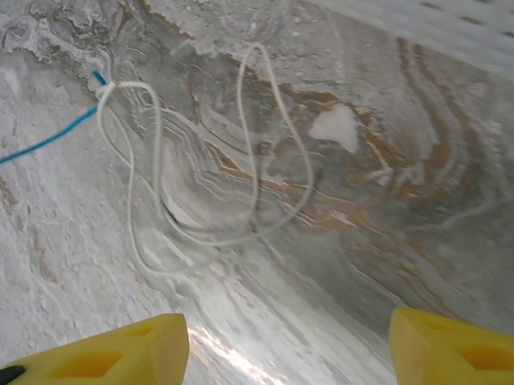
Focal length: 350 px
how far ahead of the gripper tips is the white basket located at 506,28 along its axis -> Roughly 2.6 inches ahead of the tips.
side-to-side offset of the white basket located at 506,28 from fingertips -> Should be 3.1 inches right.
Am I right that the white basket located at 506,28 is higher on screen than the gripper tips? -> Yes.
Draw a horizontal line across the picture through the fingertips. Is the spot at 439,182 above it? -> Yes.
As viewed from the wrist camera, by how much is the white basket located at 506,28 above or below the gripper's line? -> 2.9 inches up.
